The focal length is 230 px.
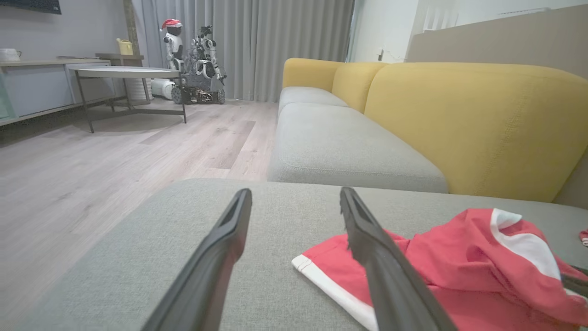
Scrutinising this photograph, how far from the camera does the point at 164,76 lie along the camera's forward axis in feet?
6.054

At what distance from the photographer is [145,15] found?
3.096 meters

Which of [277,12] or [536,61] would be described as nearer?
[536,61]

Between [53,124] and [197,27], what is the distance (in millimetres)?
2328

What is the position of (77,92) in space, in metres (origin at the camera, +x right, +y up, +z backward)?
(-1.873, 0.720, -1.843)

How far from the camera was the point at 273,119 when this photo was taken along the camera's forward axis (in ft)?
8.456

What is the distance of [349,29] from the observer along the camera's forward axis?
3.309 m

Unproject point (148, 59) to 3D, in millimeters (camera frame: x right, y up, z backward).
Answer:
(-2236, 1784, -3341)

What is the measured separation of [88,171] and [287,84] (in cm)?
228.9

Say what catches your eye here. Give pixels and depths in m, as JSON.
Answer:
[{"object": "wood floor", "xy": [92, 161], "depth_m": 1.275}, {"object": "yellow backrest", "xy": [459, 124], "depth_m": 0.729}]

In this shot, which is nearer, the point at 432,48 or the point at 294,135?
the point at 294,135

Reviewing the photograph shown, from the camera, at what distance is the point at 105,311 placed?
0.709 feet

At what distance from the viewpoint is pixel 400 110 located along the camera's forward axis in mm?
1116

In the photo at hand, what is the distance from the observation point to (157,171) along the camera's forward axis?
4.059 ft

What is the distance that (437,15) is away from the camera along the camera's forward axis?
5.075ft

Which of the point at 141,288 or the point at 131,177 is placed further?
the point at 131,177

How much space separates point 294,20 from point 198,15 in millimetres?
1398

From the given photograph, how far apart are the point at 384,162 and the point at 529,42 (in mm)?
743
